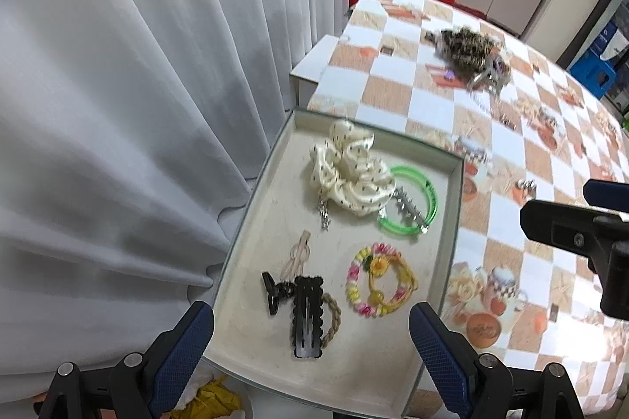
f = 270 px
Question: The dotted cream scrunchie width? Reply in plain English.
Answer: About 9.3 cm.

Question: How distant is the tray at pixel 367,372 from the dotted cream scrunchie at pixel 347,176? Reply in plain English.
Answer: Estimated: 20.4 cm.

